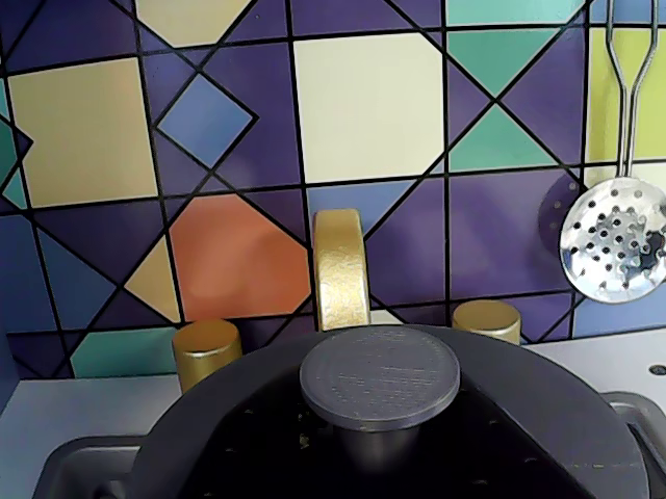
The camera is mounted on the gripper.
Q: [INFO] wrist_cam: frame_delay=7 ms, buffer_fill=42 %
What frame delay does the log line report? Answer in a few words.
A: 7 ms
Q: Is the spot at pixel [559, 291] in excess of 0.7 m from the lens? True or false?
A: false
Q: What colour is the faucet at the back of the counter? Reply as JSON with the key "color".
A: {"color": "gold"}
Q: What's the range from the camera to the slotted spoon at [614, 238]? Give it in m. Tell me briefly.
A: About 0.297 m from the camera.
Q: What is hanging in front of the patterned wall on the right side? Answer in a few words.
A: A metal slotted spoon
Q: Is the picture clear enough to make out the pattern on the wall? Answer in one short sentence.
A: Yes, the wall pattern is clear, though the image is a little grainy.
